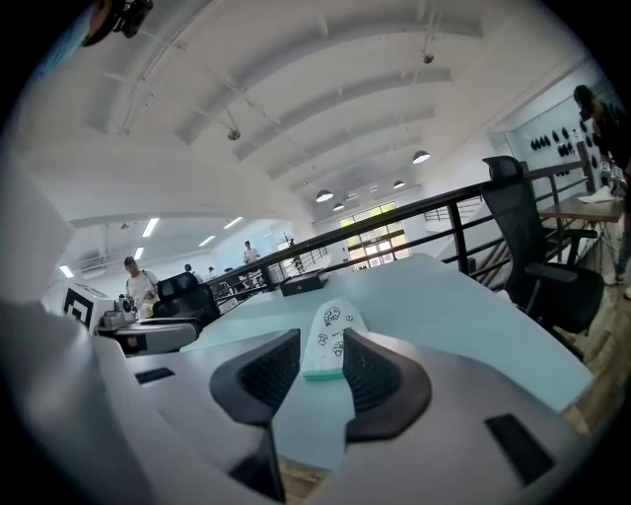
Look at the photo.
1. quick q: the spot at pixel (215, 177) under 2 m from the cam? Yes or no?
No.
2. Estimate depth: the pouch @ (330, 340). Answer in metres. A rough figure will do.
0.3 m.
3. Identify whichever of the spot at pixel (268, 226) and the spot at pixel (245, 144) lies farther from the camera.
The spot at pixel (268, 226).
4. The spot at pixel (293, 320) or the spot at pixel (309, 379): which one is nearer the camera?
The spot at pixel (309, 379).
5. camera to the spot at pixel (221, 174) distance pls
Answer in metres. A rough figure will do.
3.0 m.
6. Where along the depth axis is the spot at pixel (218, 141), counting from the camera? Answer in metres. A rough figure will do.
2.4 m.
